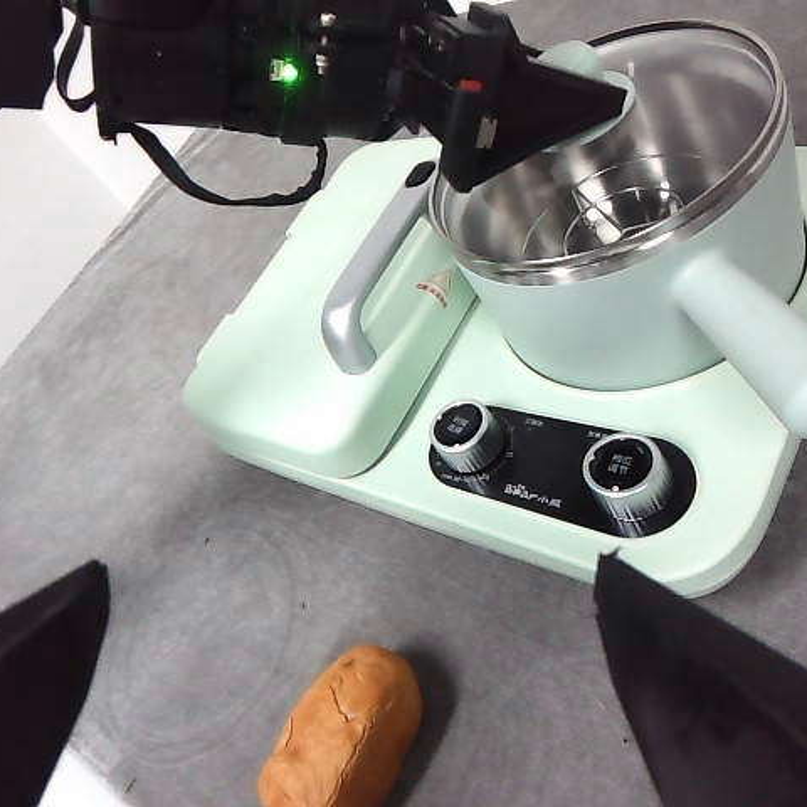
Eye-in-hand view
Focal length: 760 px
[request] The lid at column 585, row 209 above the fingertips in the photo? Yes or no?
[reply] Yes.
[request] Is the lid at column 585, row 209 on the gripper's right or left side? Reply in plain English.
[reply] Should be right.
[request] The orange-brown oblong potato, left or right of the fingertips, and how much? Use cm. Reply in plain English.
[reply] About 0.1 cm left, I think.
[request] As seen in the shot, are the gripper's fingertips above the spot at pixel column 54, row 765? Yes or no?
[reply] Yes.
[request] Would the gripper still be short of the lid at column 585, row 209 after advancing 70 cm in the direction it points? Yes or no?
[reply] no
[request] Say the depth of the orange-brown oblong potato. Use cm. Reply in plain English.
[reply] About 34.7 cm from the camera.
